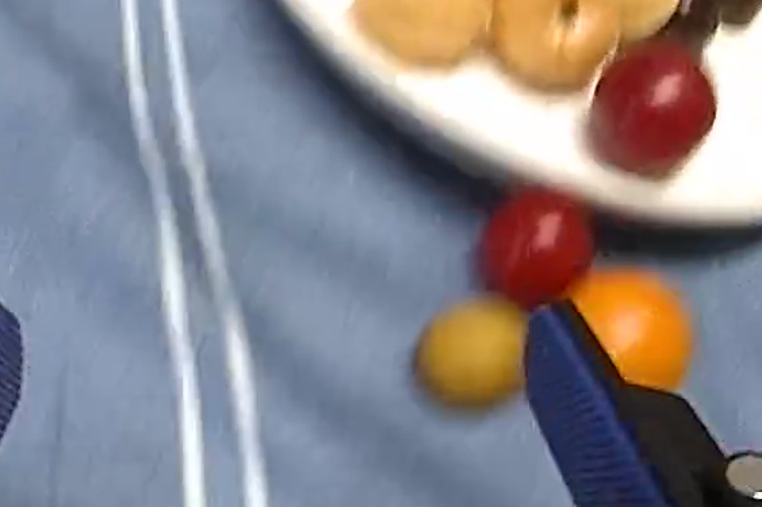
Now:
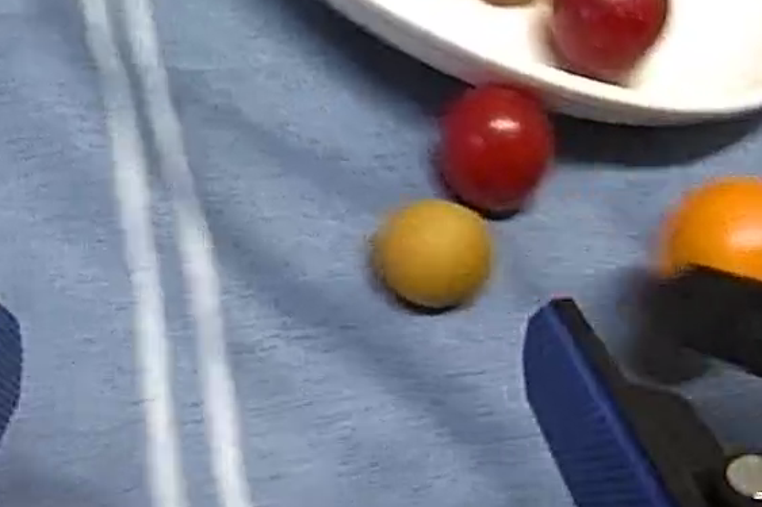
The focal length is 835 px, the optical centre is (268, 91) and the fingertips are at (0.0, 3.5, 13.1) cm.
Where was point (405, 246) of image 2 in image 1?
[444, 351]
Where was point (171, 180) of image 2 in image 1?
[212, 282]
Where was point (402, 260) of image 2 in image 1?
[441, 365]
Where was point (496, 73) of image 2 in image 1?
[539, 174]
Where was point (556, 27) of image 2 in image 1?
[601, 125]
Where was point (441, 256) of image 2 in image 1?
[480, 359]
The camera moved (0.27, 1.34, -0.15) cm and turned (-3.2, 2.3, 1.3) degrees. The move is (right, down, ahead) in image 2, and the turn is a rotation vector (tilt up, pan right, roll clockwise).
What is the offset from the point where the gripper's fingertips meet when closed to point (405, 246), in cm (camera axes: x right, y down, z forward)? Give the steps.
Same point in image 1: (444, 351)
Lens distortion: too large to triangulate
Estimated depth ≈ 18.4 cm
Right of the camera = (x - centre x) * depth / focal length = (405 - 268) * 18.4 / 835 = 3.0 cm
Down from the camera = (y - centre y) * depth / focal length = (246 - 91) * 18.4 / 835 = 3.4 cm
Offset = (right, down, depth) - fingertips = (3.0, 3.4, 18.4) - (0.0, 3.5, 13.1) = (3.0, -0.1, 5.3) cm
If I closed now, would that point be between the fingertips? no
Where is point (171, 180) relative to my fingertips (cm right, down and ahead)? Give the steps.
Same point in image 1: (212, 282)
Lens distortion: small
With the camera's turn undone = (212, 282) rotated by (3.2, -2.3, -1.3) degrees = (183, 236)
Disparity in y = 236 - 180 = 56 px
Pixels from centre = 236 - 91 = 145 px
Depth = (focal length * move down - pixels from centre * move ahead) / disparity = (835 * 1.34 - 145 * (-0.15)) / 56 = (1118.9 - (-21.75)) / 56 = 1140.65 / 56 = 20.4 cm
Right of the camera = (x - centre x) * depth / focal length = (171 - 268) * 20.4 / 835 = -2.4 cm
Down from the camera = (y - centre y) * depth / focal length = (180 - 91) * 20.4 / 835 = 2.2 cm
Offset = (right, down, depth) - fingertips = (-2.4, 2.2, 20.4) - (0.0, 3.5, 13.1) = (-2.4, -1.3, 7.3) cm
If I closed now, would that point be between the fingertips? no
